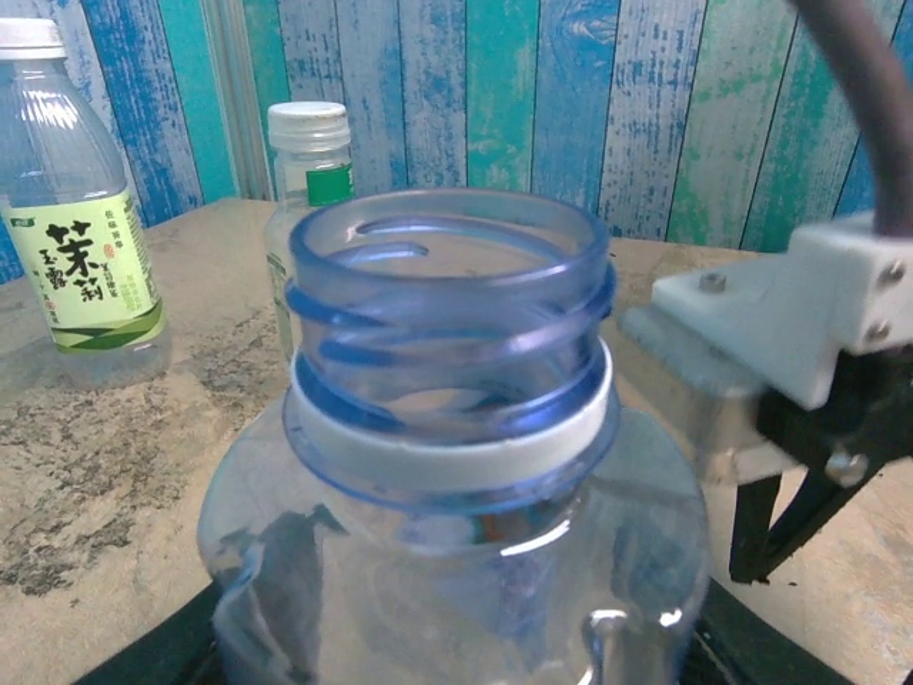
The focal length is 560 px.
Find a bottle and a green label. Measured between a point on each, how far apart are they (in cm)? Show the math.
Bottle: pixel (67, 207), depth ≈ 29.0 cm
Green label: pixel (83, 256), depth ≈ 30.3 cm
Difference across the image ≈ 2.4 cm
Depth difference = 30.3 - 29.0 = 1.3 cm
Straight-line distance = sqrt(difference across the image^2 + depth difference^2) = sqrt(2.4^2 + 1.3^2) = 2.7 cm
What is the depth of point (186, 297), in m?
0.47
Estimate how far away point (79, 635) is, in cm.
20.5
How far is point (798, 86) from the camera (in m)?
0.54
